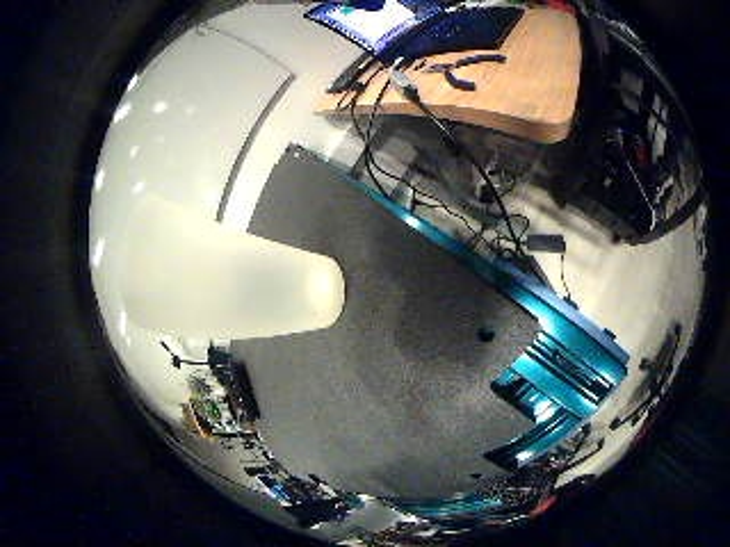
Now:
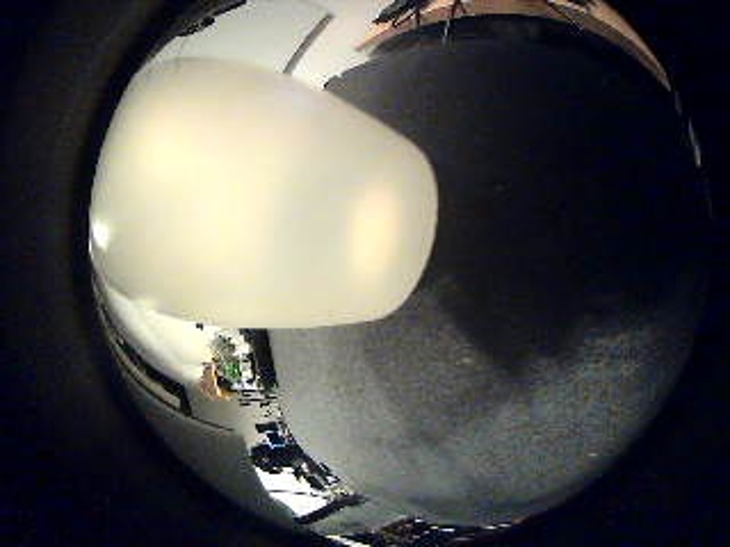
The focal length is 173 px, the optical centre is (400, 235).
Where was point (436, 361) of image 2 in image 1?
[340, 339]
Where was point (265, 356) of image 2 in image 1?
[245, 394]
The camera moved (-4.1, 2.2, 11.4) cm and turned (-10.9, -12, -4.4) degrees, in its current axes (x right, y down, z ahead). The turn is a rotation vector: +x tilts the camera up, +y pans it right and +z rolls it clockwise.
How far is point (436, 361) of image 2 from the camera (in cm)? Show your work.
Match in image 1: (340, 339)
Lens distortion: too large to triangulate
Estimated depth ≈ 4.8 cm
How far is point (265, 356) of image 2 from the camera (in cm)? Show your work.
Match in image 1: (245, 394)
Lens distortion: too large to triangulate
Estimated depth ≈ 38.9 cm
